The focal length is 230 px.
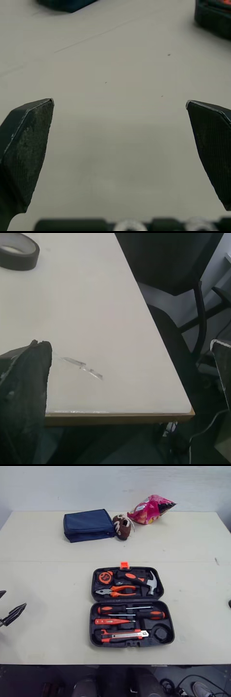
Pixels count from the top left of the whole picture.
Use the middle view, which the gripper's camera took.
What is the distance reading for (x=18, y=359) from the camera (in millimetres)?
72

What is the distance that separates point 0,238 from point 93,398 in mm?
246

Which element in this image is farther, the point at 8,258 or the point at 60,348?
the point at 8,258

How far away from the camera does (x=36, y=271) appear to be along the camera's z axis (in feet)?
0.958

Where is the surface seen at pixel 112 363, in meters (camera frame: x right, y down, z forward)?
(-0.004, 0.016, 0.237)

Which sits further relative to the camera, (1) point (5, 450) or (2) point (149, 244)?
(2) point (149, 244)

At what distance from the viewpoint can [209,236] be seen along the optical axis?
2.928 feet

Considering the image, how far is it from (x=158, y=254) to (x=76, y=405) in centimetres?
82.3

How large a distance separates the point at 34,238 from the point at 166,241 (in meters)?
0.641

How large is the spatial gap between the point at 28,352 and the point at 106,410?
0.135 meters

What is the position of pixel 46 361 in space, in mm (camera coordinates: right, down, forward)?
(-29, 5, 97)

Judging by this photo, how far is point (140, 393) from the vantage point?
0.235 metres

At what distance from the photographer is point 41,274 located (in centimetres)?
29.1

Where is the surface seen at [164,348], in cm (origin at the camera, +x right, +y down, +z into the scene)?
(6.4, 0.0, 30.6)

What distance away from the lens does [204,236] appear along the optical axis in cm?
88.8

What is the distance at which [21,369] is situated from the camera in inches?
2.74

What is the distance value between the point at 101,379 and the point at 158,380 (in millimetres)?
72

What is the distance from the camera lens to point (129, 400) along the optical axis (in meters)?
0.224

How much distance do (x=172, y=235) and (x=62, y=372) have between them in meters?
0.829

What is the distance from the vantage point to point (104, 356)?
23.9 cm

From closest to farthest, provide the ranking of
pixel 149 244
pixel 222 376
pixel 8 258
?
1. pixel 222 376
2. pixel 8 258
3. pixel 149 244

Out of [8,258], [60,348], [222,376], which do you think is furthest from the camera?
[8,258]
